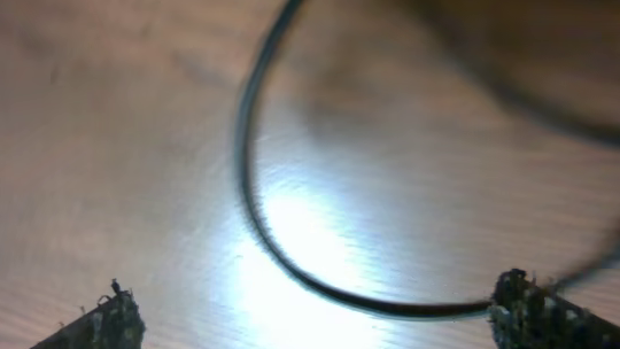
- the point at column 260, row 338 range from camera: 19.9 cm
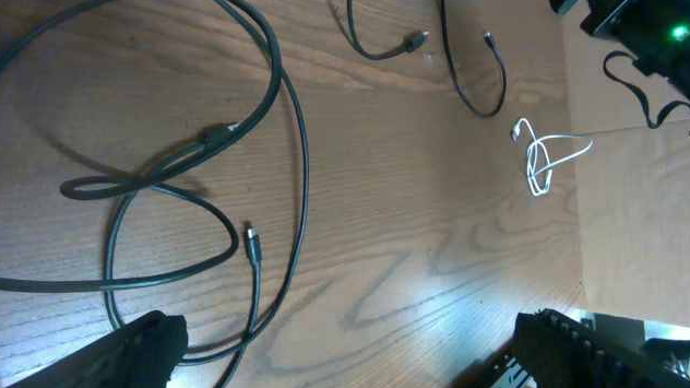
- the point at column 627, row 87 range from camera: 69.4 cm
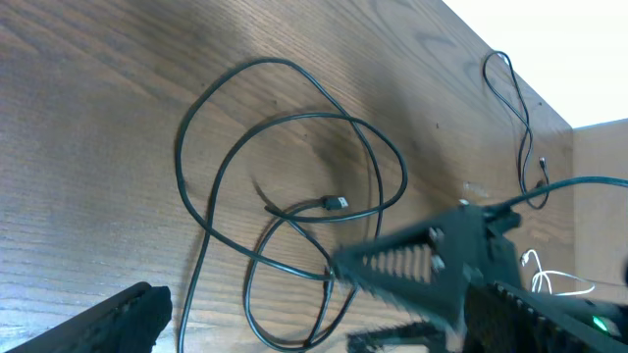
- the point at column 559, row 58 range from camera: 62.6 cm
